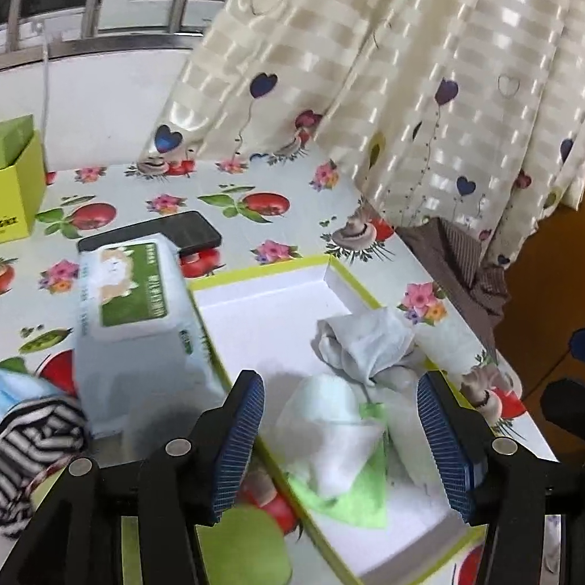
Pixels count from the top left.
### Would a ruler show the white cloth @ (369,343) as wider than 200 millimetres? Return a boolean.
false

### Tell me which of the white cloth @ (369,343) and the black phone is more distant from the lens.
black phone

